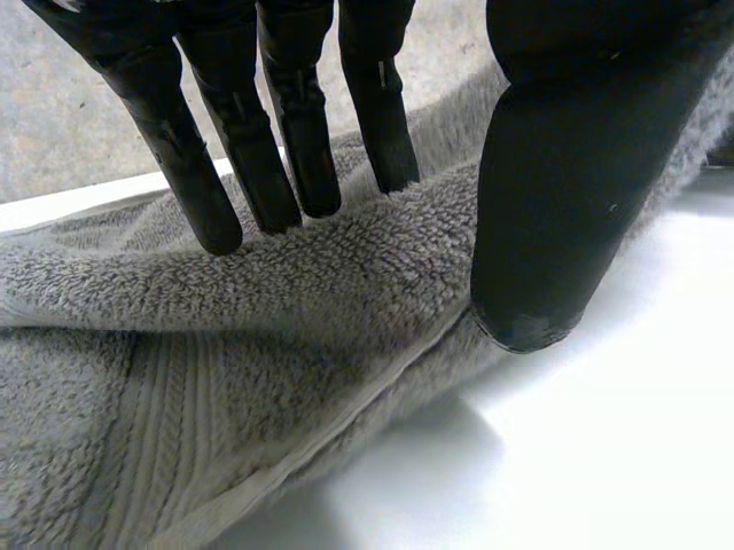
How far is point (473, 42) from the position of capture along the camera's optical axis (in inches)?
32.22

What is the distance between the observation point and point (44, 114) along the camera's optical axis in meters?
0.558

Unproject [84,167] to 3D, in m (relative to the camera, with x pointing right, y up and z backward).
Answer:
(-0.379, 0.148, -0.596)

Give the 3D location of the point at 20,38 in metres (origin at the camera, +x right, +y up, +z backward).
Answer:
(-0.408, 0.283, -0.525)

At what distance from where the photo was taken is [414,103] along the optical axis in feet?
2.634

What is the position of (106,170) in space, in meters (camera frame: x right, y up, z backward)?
(-0.357, 0.148, -0.609)

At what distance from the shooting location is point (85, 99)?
0.572 metres

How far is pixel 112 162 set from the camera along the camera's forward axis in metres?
0.610

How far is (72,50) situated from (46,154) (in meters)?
0.133

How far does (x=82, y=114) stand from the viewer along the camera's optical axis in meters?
0.576

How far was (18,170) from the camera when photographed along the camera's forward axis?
1.851 feet

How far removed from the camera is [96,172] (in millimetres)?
605

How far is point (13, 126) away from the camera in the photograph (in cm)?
54.7
